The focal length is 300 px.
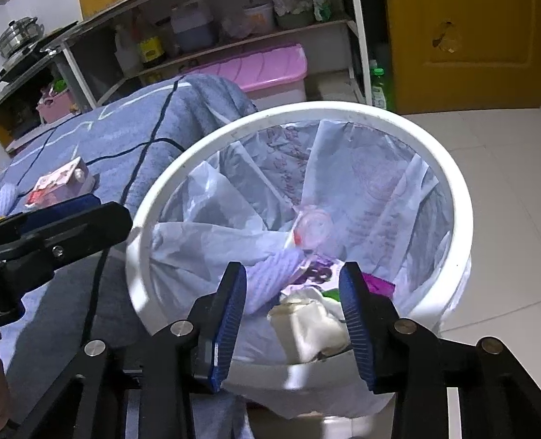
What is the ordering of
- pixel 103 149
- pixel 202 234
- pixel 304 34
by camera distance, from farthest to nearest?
pixel 304 34, pixel 103 149, pixel 202 234

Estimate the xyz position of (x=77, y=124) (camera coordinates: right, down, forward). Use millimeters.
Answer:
(-372, -171, 460)

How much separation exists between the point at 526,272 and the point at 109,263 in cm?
85.0

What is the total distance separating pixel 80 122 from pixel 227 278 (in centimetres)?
53.6

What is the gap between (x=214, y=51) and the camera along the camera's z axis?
3.414ft

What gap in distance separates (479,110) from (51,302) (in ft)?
4.641

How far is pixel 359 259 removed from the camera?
30.3cm

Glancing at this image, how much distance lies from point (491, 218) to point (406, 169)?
0.690 meters

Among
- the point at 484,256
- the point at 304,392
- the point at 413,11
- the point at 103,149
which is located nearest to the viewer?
the point at 304,392

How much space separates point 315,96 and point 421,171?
46.98 inches

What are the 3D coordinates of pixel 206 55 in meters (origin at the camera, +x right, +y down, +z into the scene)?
(-0.276, -0.668, 1.074)

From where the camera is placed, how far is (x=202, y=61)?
1.098 m

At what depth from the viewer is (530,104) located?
876 millimetres

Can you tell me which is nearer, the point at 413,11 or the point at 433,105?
the point at 413,11

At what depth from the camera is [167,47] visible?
3.525 ft

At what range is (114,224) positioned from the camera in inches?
4.74

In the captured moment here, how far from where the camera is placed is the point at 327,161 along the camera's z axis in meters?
0.287

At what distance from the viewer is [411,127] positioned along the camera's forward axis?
208mm

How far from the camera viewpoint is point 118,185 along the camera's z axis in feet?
0.871

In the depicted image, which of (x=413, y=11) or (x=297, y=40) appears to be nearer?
(x=413, y=11)

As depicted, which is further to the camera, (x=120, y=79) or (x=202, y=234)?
(x=120, y=79)

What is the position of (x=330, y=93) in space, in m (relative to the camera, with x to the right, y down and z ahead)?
(0.273, -0.579, 1.268)

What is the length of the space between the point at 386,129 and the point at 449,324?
1.794 feet
